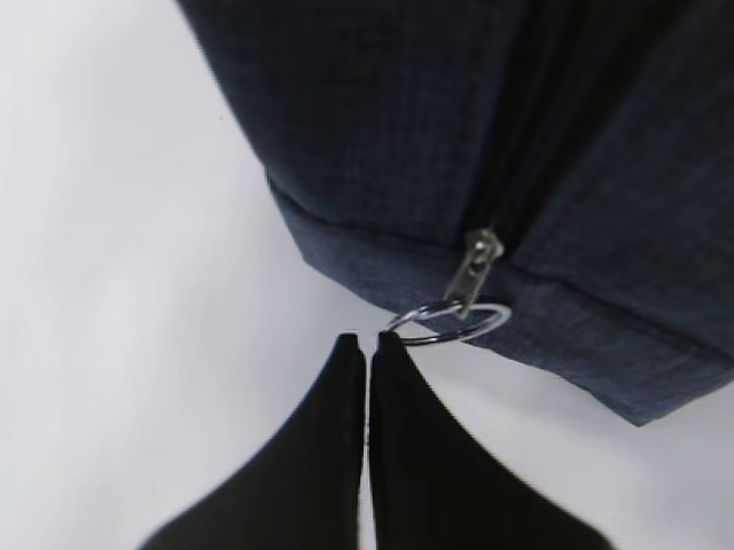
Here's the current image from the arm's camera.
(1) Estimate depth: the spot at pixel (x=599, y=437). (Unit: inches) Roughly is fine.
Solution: ~7 in
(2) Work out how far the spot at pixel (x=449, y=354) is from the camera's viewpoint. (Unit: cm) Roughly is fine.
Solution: ~19 cm
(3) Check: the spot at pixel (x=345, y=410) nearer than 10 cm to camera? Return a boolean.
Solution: true
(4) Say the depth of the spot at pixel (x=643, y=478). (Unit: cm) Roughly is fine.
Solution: ~17 cm
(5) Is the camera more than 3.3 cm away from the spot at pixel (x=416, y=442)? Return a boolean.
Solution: true
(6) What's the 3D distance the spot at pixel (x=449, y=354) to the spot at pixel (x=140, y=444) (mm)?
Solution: ~116 mm
